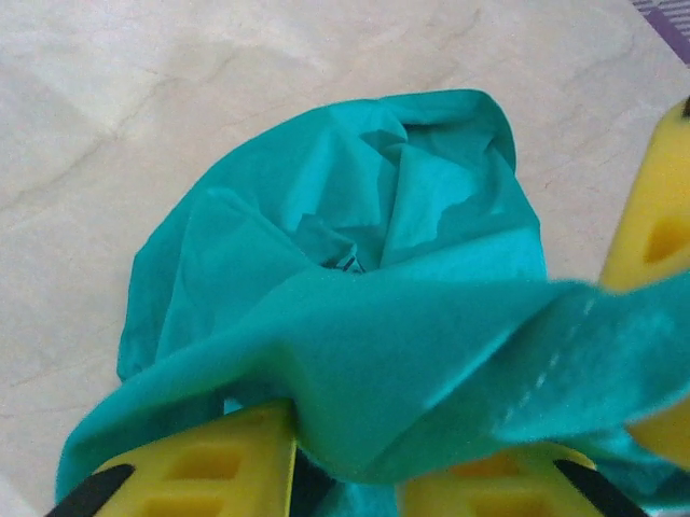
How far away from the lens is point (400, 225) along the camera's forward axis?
0.910 ft

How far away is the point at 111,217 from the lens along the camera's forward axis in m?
0.277

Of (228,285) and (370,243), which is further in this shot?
(370,243)

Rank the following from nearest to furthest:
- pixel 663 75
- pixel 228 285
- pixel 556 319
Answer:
pixel 556 319
pixel 228 285
pixel 663 75

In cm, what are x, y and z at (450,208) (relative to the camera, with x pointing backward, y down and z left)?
(-30.4, -3.7, -8.0)

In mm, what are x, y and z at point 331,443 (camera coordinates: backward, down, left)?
(-64, 28, 1)

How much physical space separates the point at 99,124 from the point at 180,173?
0.069 meters

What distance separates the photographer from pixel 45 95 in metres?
0.301

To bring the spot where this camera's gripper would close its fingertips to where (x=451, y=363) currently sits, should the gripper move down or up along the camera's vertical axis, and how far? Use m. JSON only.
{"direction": "up", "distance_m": 0.022}

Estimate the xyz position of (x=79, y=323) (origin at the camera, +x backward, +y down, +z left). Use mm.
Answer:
(-248, 38, 153)

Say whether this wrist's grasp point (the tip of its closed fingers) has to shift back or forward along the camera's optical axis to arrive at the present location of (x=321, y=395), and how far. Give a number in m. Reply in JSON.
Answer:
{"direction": "back", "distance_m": 0.027}

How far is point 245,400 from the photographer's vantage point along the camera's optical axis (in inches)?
3.32

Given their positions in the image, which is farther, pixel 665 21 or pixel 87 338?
pixel 665 21

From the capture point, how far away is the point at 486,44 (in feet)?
1.432

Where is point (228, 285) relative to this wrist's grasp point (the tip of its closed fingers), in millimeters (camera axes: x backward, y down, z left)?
(-104, -23, 52)

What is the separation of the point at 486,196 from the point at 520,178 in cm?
7.4

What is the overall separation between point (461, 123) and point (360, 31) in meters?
0.141

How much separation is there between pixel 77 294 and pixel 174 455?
0.229 m

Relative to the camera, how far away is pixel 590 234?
36.7 centimetres

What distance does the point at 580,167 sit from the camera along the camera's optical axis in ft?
1.301

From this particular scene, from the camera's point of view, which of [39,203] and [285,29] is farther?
[285,29]

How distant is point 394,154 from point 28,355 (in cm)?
26.3

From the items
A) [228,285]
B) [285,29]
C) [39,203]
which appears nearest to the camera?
[228,285]

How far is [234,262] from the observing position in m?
0.199

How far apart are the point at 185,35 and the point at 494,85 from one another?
0.288m

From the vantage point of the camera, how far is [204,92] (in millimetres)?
333

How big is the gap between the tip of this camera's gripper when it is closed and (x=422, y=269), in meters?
0.176
